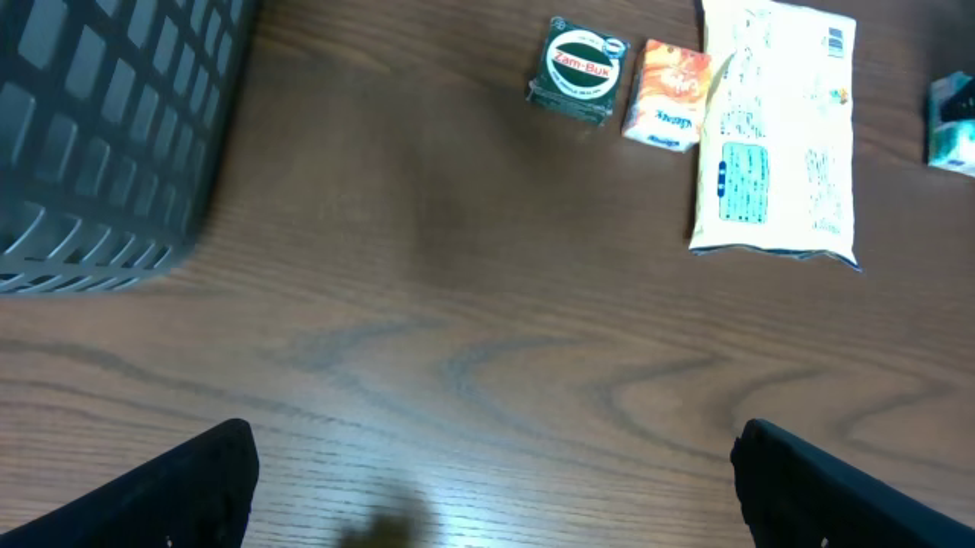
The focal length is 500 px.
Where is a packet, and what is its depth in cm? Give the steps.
Pixel: (777, 134)
Edges: (703, 128), (852, 136)
Size in pixels = sqrt((852 - 703)**2 + (136 - 128)**2) = 149 px
Physical size ~ 11.7 cm
Distance = focal length * physical size / size in pixels = 500 * 11.7 / 149 = 39.3 cm
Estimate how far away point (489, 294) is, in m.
0.357
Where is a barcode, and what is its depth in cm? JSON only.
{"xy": [834, 40], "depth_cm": 37.7}
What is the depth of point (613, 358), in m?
0.362
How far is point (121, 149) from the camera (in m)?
0.217
